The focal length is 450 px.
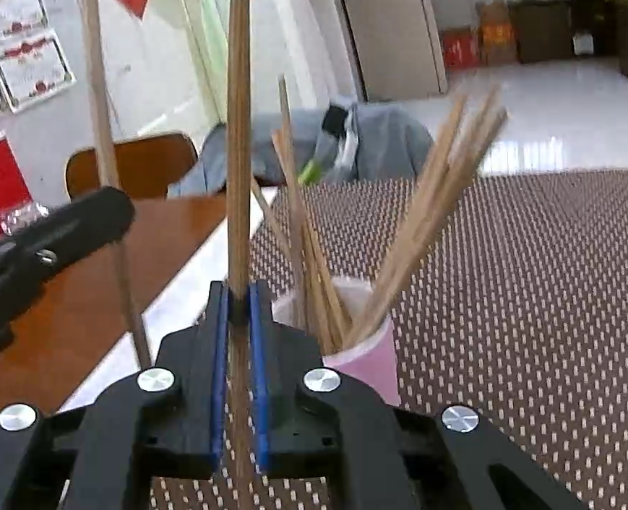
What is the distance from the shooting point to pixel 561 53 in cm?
357.8

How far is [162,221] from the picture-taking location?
2.342ft

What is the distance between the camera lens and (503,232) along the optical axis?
1.599ft

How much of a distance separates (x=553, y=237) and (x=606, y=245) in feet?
0.219

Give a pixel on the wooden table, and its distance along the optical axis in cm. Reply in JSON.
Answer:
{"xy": [63, 308], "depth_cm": 53.5}

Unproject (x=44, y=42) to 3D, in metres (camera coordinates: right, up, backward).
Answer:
(-0.822, 0.644, -1.080)

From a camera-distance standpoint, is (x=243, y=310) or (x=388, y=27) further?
(x=388, y=27)

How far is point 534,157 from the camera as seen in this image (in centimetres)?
220.8

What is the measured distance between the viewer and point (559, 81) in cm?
313.0

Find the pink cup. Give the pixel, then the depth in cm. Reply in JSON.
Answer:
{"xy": [370, 358], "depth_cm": 26.0}

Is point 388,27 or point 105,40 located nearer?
point 105,40

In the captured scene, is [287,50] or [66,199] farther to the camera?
[287,50]

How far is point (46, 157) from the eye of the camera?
113.7 cm

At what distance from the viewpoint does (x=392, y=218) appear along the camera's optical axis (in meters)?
0.571

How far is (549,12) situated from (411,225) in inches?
176.53

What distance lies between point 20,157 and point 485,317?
1220mm

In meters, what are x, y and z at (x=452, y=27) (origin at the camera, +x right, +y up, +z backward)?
(1.529, 2.267, -4.073)

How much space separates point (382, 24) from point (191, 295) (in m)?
3.423

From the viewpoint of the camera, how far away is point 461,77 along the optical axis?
3.817 metres
